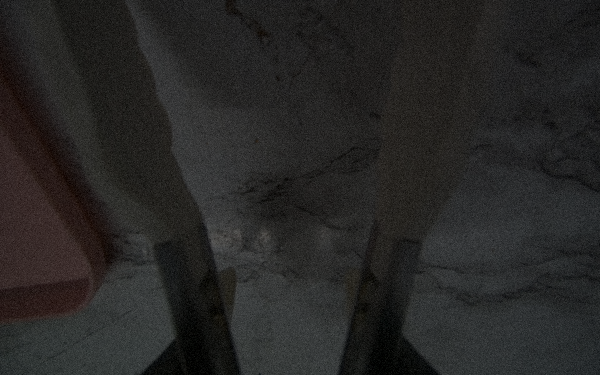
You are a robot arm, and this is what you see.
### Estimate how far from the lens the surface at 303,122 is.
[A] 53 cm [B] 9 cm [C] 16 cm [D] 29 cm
B

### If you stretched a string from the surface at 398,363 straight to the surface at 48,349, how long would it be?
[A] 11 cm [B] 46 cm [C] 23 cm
C

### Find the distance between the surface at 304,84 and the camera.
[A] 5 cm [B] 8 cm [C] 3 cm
B

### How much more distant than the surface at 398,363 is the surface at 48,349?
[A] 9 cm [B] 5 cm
A

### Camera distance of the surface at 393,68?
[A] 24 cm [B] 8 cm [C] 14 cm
B

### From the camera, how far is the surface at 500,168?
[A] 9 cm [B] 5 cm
A

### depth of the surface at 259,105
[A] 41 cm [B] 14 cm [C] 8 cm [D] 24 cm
C

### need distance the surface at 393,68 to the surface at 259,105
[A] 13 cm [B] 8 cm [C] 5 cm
C

